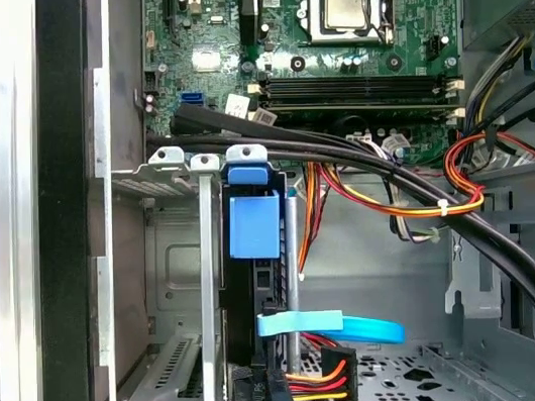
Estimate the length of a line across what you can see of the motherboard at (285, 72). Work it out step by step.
Actual span ≈ 24.1 cm
Edge pixels: (145, 72), (458, 72)
Apparent span = 458 − 145 = 313 px
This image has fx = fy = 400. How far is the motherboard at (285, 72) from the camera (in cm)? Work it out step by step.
Depth = focal length × actual span ÷ apparent span = 400 × 24.1 ÷ 313 = 30.8 cm
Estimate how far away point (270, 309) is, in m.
0.17
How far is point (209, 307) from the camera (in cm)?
17.2
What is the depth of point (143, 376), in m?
0.23
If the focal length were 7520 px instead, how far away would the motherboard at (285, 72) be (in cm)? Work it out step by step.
Depth = focal length × actual span ÷ apparent span = 7520 × 24.1 ÷ 313 = 579.0 cm
